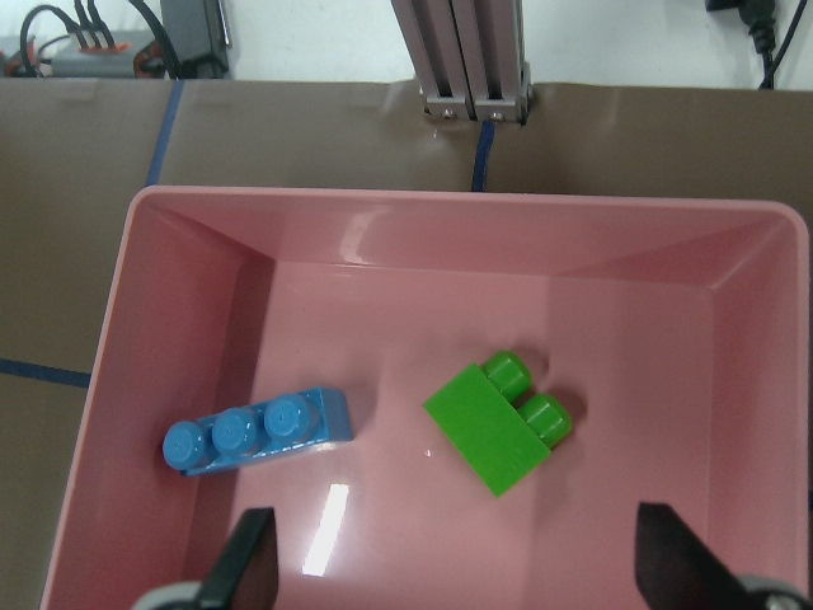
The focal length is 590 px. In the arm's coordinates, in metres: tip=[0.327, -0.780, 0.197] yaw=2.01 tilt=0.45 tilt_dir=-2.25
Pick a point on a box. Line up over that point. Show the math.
Box: pixel (656, 314)
Where the gripper would land: (502, 497)
Gap right in the picture ≈ 0.096 m
Gap up in the picture ≈ 0.098 m
Picture right, in the arm's axes = (cos(yaw), sin(yaw)) = (cos(2.01), sin(2.01)) = (-0.425, 0.905)
Picture up, in the arm's axes = (-sin(yaw), cos(yaw)) = (-0.905, -0.425)
Move = gap right · picture right + gap up · picture up = 0.096 · (-0.425, 0.905) + 0.098 · (-0.905, -0.425) = (-0.129, 0.045) m
Goal = tip + move = (0.327, -0.780) + (-0.129, 0.045) = (0.198, -0.735) m
Length of the move = √((-0.129)² + 0.045²) = 0.137 m
Lined up to begin with (within 0.02 m)? 0.137 ≥ 0.02, so no
